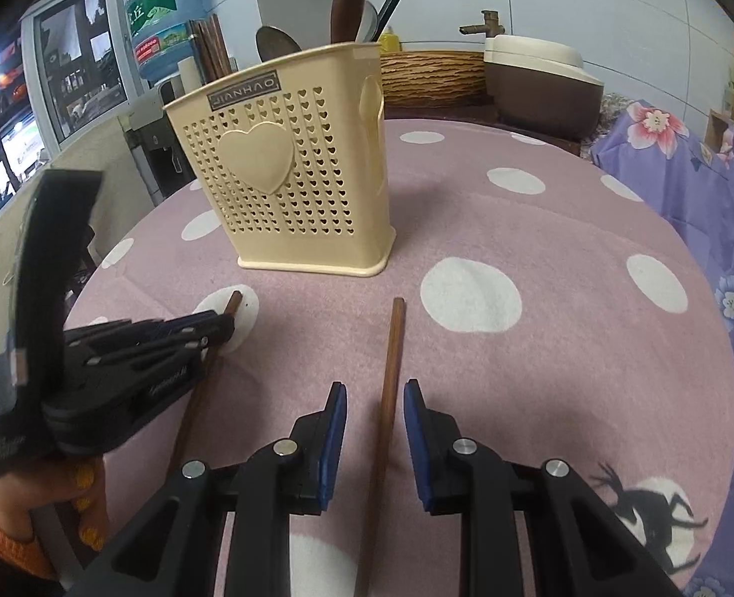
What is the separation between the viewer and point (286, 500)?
0.205 feet

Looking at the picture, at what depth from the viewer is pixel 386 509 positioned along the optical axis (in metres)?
0.113

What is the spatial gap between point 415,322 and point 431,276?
0.138ft

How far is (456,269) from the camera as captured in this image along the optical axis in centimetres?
21.2

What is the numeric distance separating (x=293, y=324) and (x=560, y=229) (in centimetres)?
23.9

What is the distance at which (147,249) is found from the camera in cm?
32.9

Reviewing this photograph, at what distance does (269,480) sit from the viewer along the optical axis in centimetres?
6.2

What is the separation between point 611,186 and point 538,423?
350 mm

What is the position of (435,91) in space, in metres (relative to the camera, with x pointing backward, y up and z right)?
(-0.542, 0.451, 0.144)

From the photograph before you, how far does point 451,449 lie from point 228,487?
0.062 meters

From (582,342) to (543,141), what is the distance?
443 millimetres

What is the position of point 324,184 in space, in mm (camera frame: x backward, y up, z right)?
(-173, 68, -25)

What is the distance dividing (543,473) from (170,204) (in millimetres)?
564

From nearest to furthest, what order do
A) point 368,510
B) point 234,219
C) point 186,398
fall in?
point 368,510 → point 186,398 → point 234,219

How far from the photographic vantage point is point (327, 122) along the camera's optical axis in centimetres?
14.0

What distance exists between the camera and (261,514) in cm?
5.1

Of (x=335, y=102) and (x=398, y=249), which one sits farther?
(x=398, y=249)

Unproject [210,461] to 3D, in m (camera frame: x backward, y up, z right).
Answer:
(-0.136, -0.089, -0.088)

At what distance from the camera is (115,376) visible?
0.084 meters

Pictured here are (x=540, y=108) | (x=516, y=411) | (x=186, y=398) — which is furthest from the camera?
(x=540, y=108)

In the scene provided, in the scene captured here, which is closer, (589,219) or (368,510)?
(368,510)

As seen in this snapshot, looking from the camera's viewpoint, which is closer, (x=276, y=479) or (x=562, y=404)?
(x=276, y=479)

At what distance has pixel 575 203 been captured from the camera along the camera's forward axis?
25.9cm
